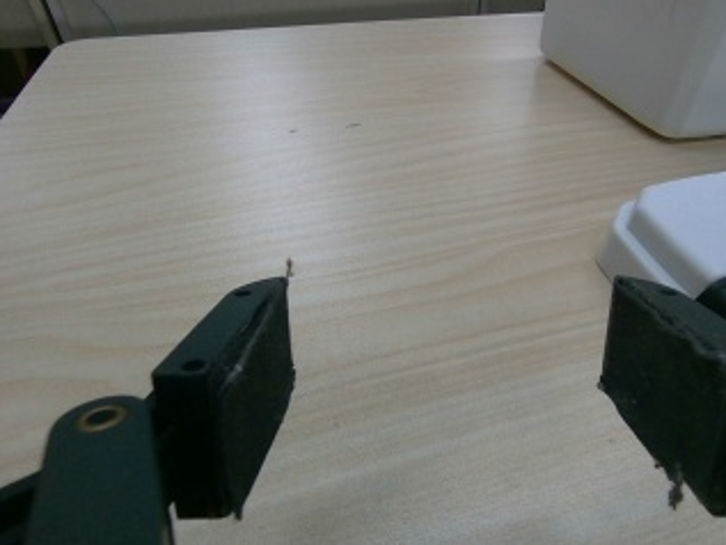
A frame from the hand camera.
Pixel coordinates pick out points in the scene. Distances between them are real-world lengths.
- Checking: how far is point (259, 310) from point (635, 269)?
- It comes to 0.148m.
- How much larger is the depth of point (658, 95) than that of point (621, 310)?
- Point (658, 95) is 0.186m farther back.
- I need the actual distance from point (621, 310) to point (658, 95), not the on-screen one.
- My estimate is 0.249m.
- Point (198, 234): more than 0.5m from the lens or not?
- nope
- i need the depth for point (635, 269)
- It's 0.175m away.
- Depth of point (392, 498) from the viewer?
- I'd estimate 0.130m.
